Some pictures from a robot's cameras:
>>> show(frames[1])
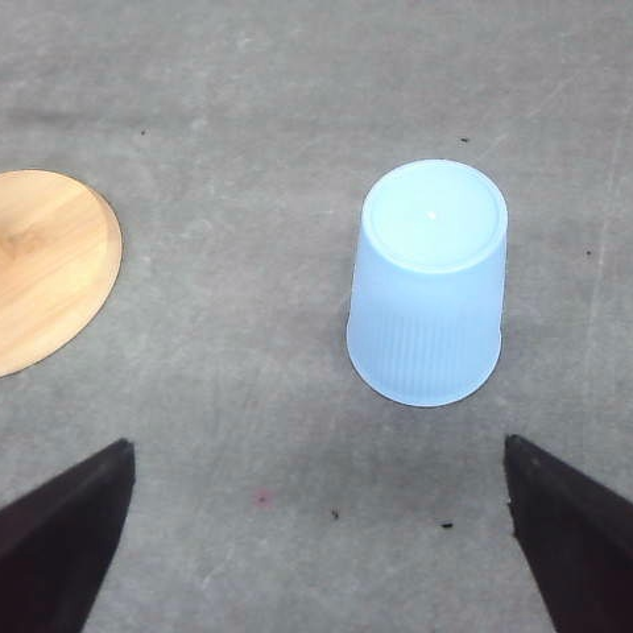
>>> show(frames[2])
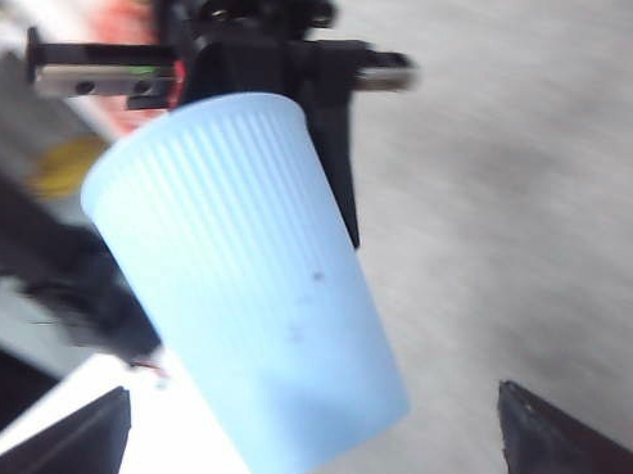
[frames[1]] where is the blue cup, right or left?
Right
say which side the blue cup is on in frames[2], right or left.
Left
